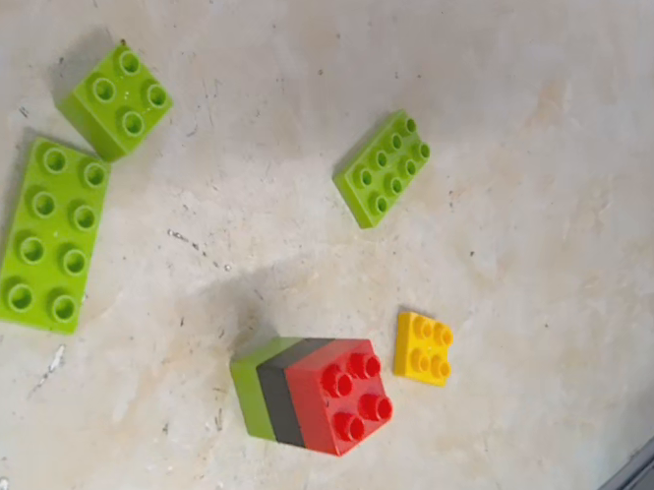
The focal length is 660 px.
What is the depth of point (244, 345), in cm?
29.5
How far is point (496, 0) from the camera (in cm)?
45.6
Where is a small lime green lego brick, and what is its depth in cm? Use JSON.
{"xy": [114, 106], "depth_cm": 25.5}
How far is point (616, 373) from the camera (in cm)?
47.3
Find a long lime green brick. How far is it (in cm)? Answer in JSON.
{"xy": [389, 164], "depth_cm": 35.3}
